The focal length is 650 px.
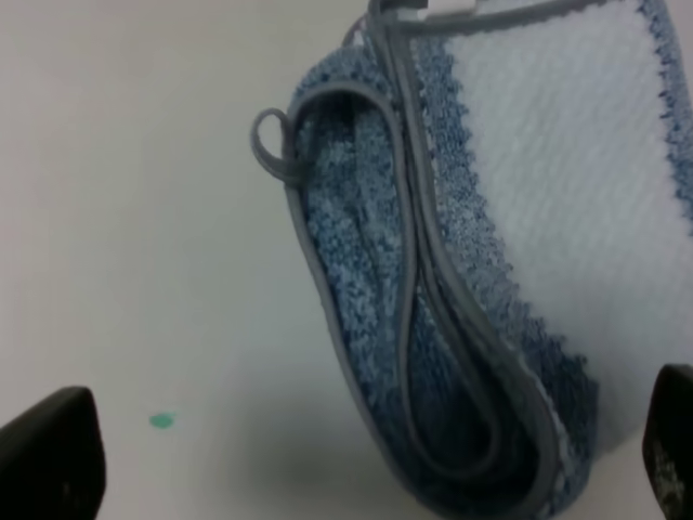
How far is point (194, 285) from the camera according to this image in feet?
0.860

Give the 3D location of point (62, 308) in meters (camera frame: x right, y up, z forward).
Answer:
(-0.108, -0.016, 0.247)

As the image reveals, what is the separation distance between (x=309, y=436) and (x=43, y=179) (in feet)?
0.472

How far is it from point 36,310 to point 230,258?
7.3cm

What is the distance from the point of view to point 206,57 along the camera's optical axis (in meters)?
0.261

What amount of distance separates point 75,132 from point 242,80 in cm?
6.7

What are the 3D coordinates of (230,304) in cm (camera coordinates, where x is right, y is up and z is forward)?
(-5.0, -1.6, 26.5)

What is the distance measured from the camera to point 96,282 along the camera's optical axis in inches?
9.89

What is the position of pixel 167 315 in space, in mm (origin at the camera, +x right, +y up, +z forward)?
(-73, -20, 259)

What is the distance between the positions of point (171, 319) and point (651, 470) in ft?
0.669

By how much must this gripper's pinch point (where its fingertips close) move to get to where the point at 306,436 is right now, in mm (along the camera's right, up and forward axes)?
(-22, -40, 149)

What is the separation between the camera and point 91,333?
0.250m

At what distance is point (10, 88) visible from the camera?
0.802ft

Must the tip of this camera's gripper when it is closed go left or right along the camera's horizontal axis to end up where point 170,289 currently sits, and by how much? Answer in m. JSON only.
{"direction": "left", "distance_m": 0.075}

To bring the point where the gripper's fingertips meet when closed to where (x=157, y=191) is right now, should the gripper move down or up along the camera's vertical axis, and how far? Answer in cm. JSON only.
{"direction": "up", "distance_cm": 5.9}

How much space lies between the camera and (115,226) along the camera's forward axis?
0.254m

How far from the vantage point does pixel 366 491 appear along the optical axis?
0.916 ft

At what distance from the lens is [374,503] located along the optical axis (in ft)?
0.920

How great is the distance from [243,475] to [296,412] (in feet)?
0.104

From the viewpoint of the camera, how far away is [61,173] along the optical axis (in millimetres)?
249

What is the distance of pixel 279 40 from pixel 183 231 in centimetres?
8.6

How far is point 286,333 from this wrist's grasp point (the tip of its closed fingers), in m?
0.150
